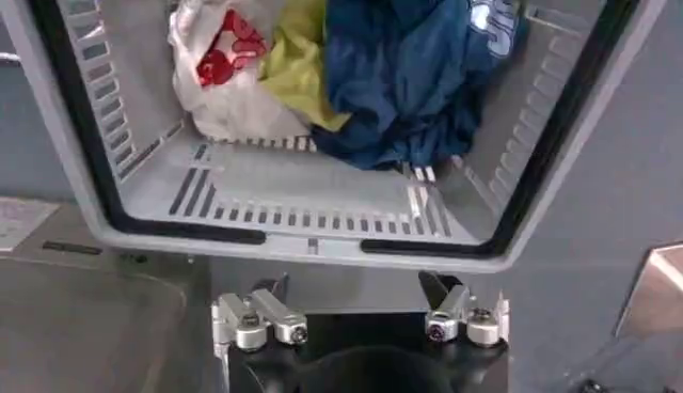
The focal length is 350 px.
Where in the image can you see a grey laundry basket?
(311, 248)

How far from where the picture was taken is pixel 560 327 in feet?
2.791

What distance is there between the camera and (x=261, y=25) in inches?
18.98

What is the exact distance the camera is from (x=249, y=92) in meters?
0.497

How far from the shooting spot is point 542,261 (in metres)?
0.744

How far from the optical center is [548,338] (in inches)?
34.37

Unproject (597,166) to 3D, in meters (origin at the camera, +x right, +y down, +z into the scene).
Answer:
(0.461, -0.063, 0.633)

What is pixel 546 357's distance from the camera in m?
0.910

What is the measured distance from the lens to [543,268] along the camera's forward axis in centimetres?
75.4

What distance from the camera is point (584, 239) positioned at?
72.0 centimetres

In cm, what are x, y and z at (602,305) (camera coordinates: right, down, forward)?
(60.9, 24.6, 81.9)

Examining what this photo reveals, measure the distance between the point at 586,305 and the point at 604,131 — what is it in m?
0.441
